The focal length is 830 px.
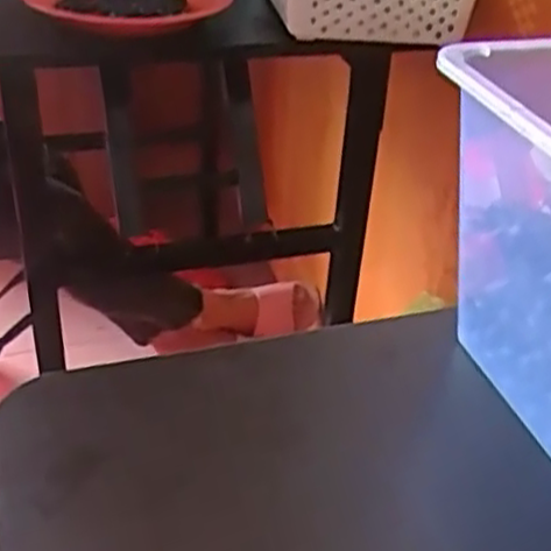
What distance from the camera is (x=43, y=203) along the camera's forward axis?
3.599 ft

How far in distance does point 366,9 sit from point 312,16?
0.052 metres

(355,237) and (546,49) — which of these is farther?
(355,237)

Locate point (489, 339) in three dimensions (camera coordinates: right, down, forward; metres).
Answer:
(0.102, 0.031, 0.394)

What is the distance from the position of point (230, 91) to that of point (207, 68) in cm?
10.1

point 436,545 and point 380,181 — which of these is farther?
point 380,181

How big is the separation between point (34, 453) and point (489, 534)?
0.260 m

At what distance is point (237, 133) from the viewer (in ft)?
3.667

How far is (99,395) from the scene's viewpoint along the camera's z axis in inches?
14.68

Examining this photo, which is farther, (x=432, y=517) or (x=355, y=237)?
(x=355, y=237)

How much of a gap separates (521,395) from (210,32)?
56.5cm

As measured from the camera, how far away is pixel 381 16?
80.5 centimetres

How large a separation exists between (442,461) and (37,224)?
31.91 inches

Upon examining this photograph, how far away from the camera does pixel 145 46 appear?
82.6cm

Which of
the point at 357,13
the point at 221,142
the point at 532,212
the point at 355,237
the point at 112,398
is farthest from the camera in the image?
the point at 221,142

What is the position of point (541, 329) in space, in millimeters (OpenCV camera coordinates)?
(110, 22, 341)

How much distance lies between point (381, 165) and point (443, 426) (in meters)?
0.819

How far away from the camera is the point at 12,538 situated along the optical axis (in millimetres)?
323

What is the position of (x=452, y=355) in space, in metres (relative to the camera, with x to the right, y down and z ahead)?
(0.092, 0.042, 0.431)

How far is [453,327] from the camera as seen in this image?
0.432 meters

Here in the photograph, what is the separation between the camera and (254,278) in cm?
148.2

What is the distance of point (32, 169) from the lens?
102.6cm

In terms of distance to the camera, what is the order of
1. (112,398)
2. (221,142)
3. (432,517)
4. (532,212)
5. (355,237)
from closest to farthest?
(532,212)
(112,398)
(432,517)
(355,237)
(221,142)
